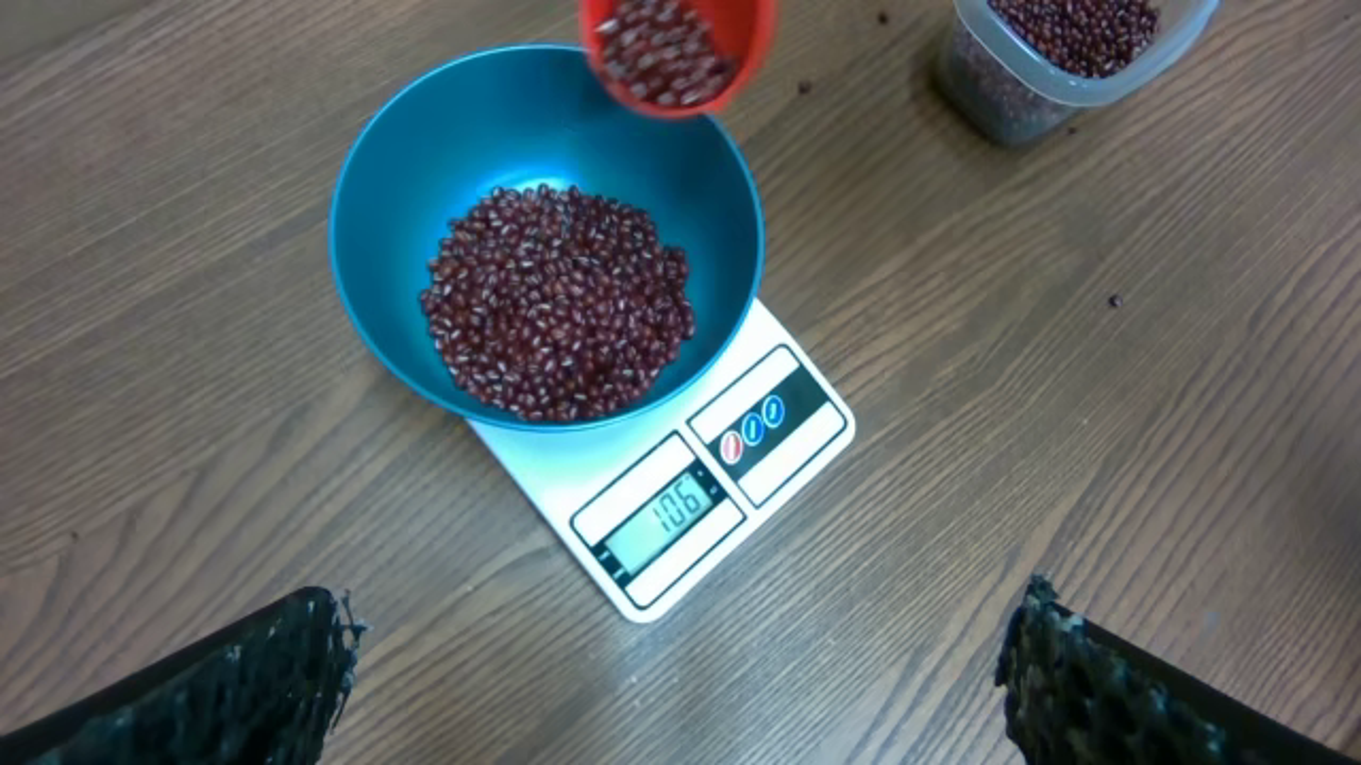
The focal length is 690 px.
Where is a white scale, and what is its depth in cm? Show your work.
Position in the image: (653, 489)
Opposite edges: (553, 530), (793, 339)
Size in pixels = √((793 − 553)² + (530 − 339)²) = 307 px
Actual size ≈ 15.2 cm
Distance from the camera = focal length × actual size / size in pixels = 690 × 15.2 / 307 = 34.2 cm
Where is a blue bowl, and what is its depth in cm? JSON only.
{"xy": [507, 120], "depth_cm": 31.8}
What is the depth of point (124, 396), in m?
0.326
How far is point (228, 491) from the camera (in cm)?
32.0
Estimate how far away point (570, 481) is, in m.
0.321
